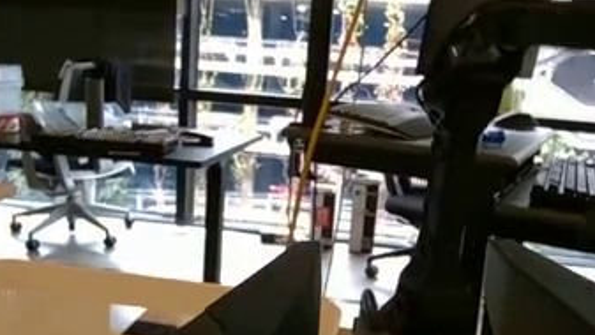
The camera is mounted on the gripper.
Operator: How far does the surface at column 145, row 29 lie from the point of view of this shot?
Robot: about 10.5 ft
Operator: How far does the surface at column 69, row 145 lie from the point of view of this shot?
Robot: about 6.7 ft
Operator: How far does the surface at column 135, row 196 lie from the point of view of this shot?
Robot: about 11.5 ft
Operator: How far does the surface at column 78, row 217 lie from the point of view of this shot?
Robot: about 10.6 ft
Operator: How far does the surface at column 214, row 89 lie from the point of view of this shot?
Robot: about 10.9 ft
